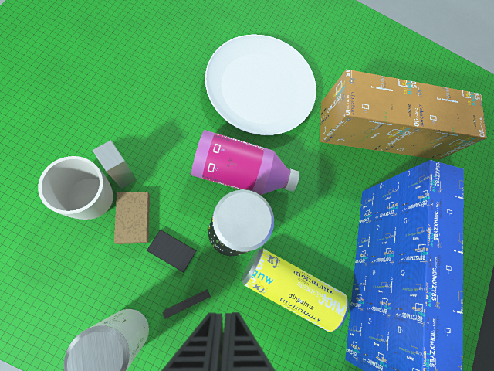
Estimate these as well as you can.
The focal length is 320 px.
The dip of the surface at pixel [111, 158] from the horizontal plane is 0°.
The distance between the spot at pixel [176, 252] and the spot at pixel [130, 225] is 7.0 cm.
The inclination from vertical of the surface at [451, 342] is 90°.
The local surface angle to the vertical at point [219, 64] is 63°.
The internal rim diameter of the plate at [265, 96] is 17.5 cm.
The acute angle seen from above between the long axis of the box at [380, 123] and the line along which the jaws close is 6°.
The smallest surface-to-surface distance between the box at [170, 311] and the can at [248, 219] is 4.9 cm.
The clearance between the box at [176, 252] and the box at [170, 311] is 3.3 cm.
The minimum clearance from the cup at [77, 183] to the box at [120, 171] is 0.6 cm.
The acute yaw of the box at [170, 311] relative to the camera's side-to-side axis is 25°.
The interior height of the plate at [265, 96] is 1.5 cm.
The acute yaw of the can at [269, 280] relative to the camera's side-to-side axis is 28°.
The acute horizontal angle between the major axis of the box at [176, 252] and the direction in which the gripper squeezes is 30°.
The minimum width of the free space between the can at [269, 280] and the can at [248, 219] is 0.8 cm.
